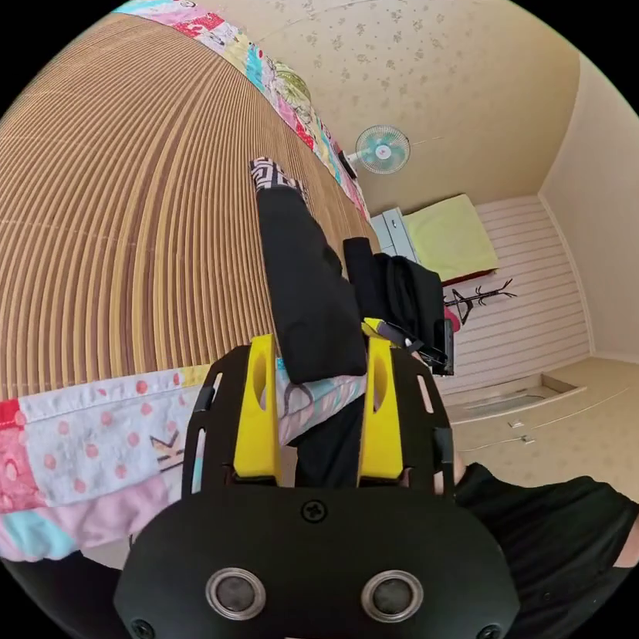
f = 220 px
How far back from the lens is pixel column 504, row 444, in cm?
111.6
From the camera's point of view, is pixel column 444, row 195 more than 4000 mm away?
No
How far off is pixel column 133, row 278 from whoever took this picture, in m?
0.162
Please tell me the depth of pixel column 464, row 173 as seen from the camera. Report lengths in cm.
230.3
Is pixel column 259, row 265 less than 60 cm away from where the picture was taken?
Yes
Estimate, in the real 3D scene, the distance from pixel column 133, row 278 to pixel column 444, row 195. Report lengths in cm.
388.7
